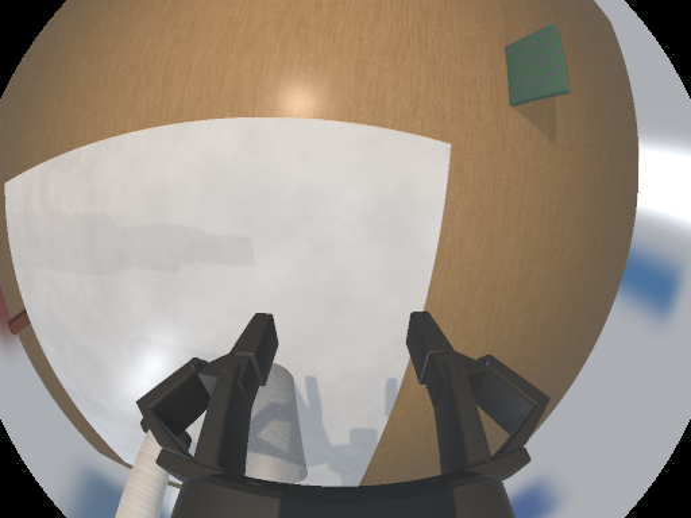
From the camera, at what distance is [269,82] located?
79.3cm

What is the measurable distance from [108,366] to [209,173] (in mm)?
319

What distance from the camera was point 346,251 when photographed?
18.6cm

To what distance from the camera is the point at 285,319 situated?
197 mm

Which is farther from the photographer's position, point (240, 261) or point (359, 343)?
point (359, 343)

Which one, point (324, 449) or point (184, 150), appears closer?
point (184, 150)

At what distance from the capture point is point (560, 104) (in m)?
0.951

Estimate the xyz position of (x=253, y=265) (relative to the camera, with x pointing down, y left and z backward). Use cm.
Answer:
(0.5, 7.4, -17.9)

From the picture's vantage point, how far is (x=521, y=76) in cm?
76.9

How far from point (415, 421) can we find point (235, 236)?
210.4 cm

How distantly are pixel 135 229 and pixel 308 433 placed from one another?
31.3cm

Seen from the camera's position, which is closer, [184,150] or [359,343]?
[184,150]

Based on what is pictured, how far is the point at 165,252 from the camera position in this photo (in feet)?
0.537

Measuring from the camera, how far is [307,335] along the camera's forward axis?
0.673 feet

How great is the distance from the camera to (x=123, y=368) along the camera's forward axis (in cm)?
19.2

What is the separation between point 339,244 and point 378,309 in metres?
0.070

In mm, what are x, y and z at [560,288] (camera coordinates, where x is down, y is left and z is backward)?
(250, -1855, -1434)

